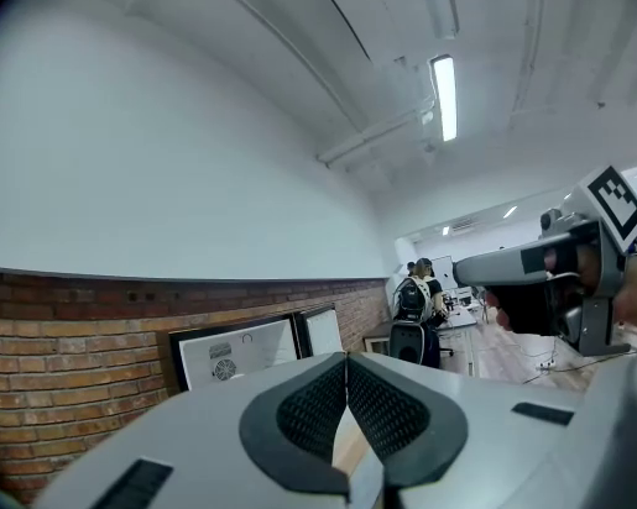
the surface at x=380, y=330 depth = 84 in.
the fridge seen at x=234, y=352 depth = 26 in.
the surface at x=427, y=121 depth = 60 in.
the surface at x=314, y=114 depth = 71 in.
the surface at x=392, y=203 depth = 123 in.
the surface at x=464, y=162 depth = 93 in.
